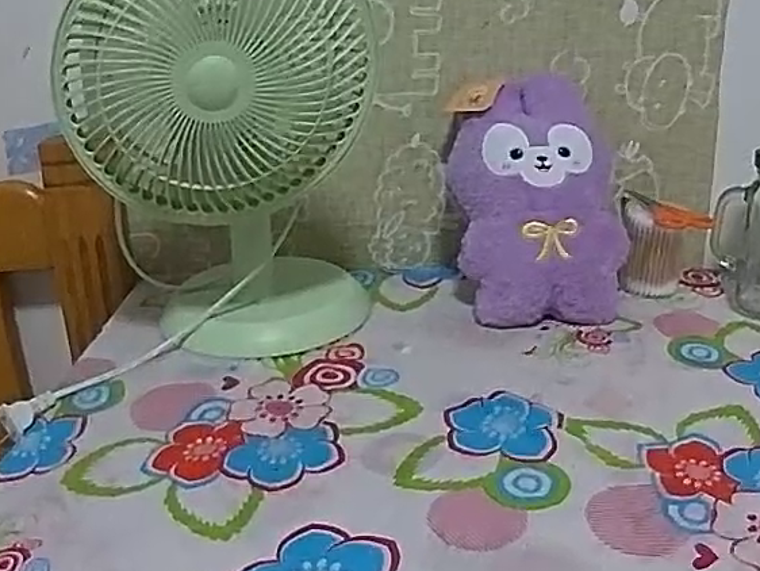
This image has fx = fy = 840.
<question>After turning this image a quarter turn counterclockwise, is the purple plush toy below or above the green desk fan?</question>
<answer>above</answer>
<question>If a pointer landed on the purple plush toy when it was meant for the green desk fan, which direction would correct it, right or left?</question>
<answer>left</answer>
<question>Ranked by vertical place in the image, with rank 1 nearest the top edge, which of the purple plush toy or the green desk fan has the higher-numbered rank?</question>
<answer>the purple plush toy</answer>
